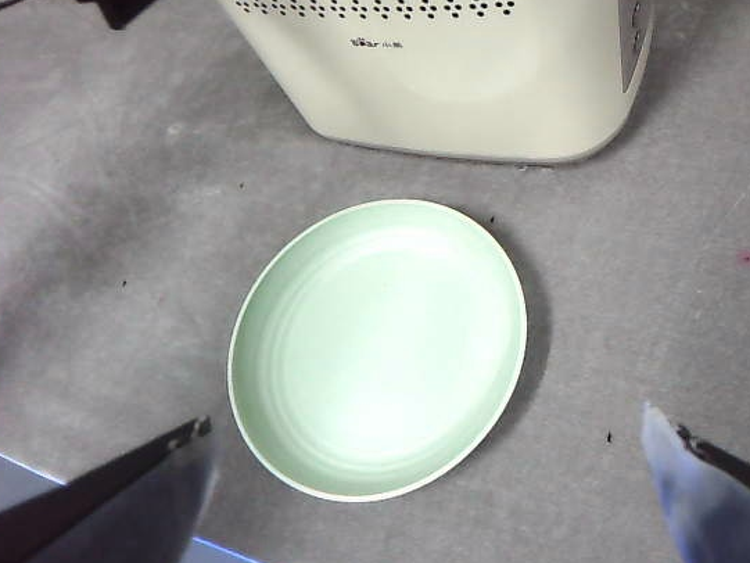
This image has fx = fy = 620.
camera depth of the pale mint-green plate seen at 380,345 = 41.1 cm
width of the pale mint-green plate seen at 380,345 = 19.8 cm
